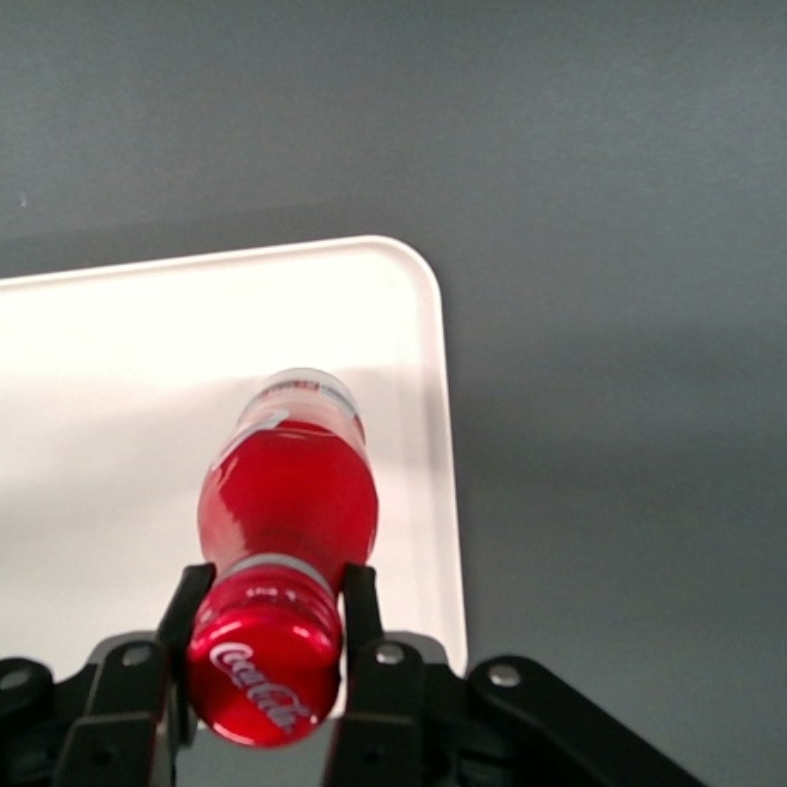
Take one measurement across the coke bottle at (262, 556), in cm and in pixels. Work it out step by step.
True size ≈ 4.0 cm
Endpoints: (203, 552), (364, 564)
Size in pixels = √((364 − 203)² + (564 − 552)²) = 161 px
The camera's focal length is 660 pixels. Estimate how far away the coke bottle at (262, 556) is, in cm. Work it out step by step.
Distance from the camera = focal length × true size / size in pixels = 660 × 4.0 / 161 = 16.4 cm
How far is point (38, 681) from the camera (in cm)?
10.5
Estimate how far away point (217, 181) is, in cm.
32.9
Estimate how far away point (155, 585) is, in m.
0.376
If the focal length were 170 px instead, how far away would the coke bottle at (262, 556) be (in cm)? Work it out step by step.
Distance from the camera = focal length × true size / size in pixels = 170 × 4.0 / 161 = 4.2 cm
